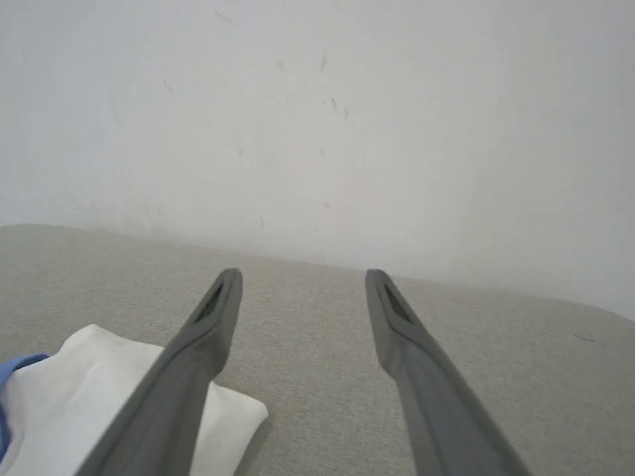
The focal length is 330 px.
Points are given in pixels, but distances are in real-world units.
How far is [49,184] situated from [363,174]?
0.739 meters

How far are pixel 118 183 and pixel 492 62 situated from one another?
0.699m

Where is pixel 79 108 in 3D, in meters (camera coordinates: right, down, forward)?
(-0.464, -0.253, 0.604)

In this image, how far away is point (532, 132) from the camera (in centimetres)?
42.5

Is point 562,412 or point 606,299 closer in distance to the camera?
point 562,412

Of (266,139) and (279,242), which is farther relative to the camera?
(279,242)

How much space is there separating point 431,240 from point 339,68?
29.7 cm

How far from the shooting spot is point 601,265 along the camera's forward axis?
0.483m

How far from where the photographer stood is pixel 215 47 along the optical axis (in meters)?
0.479

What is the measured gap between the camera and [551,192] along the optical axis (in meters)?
0.454

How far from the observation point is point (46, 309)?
34.1 centimetres

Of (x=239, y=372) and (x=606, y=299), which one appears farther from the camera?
(x=606, y=299)

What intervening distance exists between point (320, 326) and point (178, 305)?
0.523ft

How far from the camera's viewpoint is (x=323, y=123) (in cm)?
49.2

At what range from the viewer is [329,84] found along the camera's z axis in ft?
1.515

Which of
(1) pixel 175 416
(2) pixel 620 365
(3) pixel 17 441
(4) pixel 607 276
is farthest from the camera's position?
(4) pixel 607 276

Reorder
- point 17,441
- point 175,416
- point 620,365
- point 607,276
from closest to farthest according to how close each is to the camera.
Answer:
1. point 175,416
2. point 17,441
3. point 620,365
4. point 607,276

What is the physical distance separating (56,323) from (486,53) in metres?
0.575

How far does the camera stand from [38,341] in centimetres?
29.9

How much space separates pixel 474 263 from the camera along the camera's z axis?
1.762 feet

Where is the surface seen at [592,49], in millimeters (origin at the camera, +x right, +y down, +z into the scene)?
(313, -216, 367)

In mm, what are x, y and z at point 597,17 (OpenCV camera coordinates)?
(310, -244, 352)

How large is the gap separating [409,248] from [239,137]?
1.118ft
